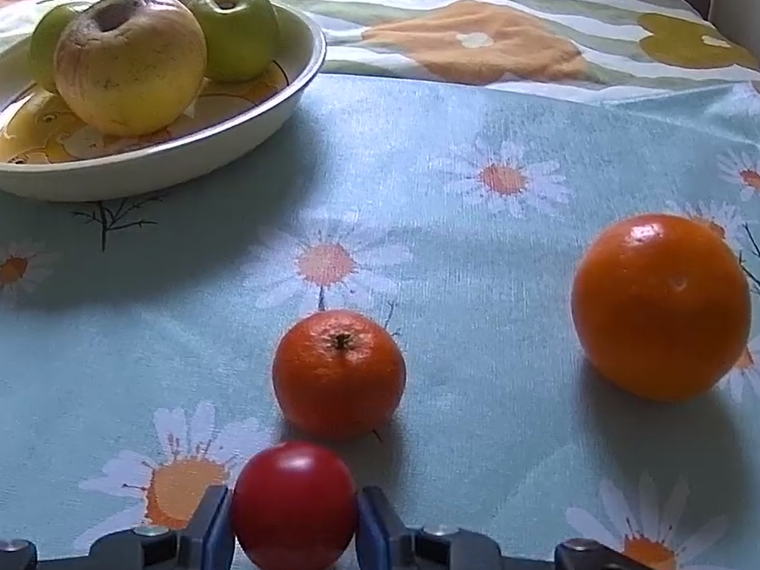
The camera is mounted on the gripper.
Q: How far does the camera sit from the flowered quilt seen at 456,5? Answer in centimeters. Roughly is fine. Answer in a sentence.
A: The flowered quilt seen at 456,5 appears at a camera distance of 81 cm.
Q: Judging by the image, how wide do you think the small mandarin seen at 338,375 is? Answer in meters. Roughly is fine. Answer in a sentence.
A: Side to side, the width of the small mandarin seen at 338,375 is about 0.04 m.
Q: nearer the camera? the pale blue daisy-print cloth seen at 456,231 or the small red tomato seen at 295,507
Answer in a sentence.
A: The pale blue daisy-print cloth seen at 456,231 and the small red tomato seen at 295,507 differ in depth, and the closer of them is the small red tomato.
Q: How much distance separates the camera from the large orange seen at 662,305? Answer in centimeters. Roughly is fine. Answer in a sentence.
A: The depth of the large orange seen at 662,305 is 16 cm.
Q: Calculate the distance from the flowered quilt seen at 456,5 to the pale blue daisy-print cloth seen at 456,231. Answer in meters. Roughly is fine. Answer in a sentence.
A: A straight line from the flowered quilt seen at 456,5 to the pale blue daisy-print cloth seen at 456,231 would be 0.74 m long.
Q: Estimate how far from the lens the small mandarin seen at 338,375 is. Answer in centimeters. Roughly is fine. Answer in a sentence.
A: The depth of the small mandarin seen at 338,375 is 17 cm.
